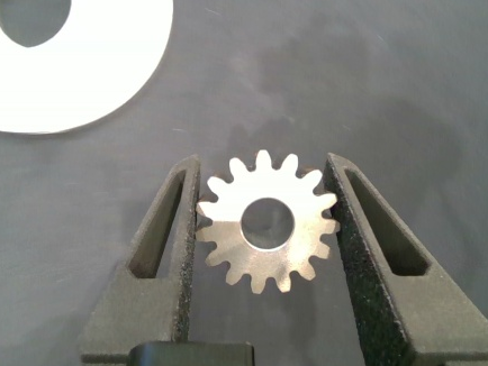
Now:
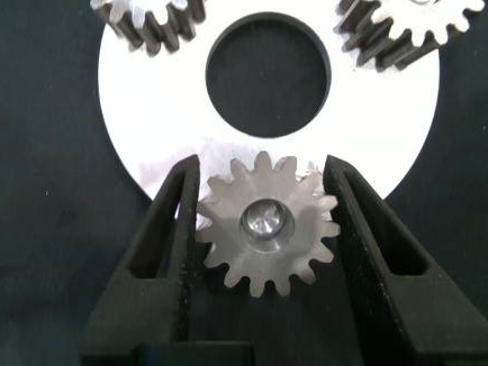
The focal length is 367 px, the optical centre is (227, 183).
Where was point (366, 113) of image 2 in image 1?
[114, 12]
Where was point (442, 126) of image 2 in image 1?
[179, 13]
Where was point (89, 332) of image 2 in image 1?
on the gripper
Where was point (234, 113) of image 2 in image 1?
[19, 35]
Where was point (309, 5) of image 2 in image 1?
out of view
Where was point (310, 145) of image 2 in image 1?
[78, 44]
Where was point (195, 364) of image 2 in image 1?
on the gripper
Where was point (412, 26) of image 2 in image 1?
out of view
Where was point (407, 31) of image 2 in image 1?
out of view
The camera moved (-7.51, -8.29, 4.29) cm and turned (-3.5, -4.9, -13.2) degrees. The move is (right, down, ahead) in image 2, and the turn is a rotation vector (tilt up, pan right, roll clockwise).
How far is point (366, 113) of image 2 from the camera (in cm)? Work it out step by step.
Same point in image 1: (114, 12)
Lens distortion: small
Corrected for the turn = (114, 12) rotated by (3.5, 4.9, 13.2) degrees = (189, -31)
Shift in x = 189 - 366 = -177 px
Pixels from centre = 189 - 227 = -38 px
Depth = (focal length · move right - pixels from centre · move ahead) / shift = (367 · (-7.51) - (-38) · 4.29) / (-177) = (-2756.17 - (-163.02)) / (-177) = -2593.15 / (-177) = 14.7 cm
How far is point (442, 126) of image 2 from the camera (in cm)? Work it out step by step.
Same point in image 1: (179, 13)
Lens distortion: small
Corrected for the turn = (179, 13) rotated by (3.5, 4.9, 13.2) degrees = (253, -17)
Shift in x = 253 - 442 = -189 px
Pixels from centre = 253 - 227 = 26 px
Depth = (focal length · move right - pixels from centre · move ahead) / shift = (367 · (-7.51) - 26 · 4.29) / (-189) = (-2756.17 - 111.54) / (-189) = -2867.71 / (-189) = 15.2 cm
